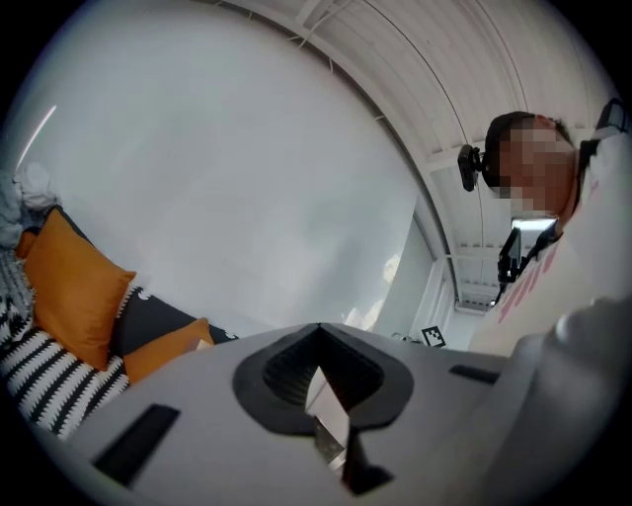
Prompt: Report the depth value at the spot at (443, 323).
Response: approximately 263.4 cm

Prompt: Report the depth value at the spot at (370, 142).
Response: approximately 104.8 cm

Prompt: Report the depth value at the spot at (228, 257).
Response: approximately 57.0 cm

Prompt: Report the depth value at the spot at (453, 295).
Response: approximately 279.6 cm

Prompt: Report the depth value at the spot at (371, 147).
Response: approximately 104.9 cm

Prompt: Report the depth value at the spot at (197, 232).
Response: approximately 50.0 cm

